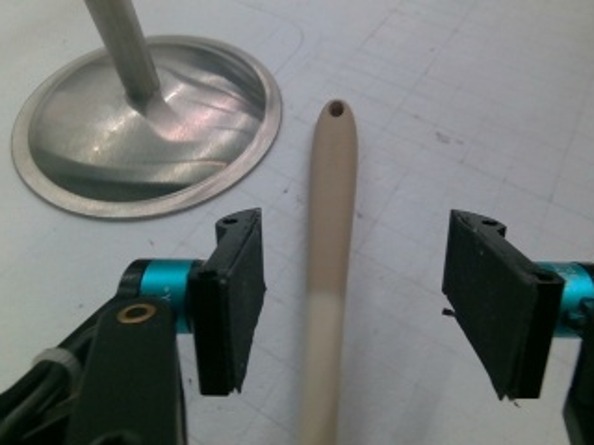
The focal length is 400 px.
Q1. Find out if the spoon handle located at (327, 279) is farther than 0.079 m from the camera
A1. Yes.

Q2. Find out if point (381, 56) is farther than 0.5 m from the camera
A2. No.

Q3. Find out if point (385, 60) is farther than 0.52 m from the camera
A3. No.

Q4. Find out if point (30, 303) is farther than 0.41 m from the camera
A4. No.

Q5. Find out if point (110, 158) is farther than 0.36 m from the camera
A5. No.

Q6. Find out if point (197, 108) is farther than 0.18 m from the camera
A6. Yes.

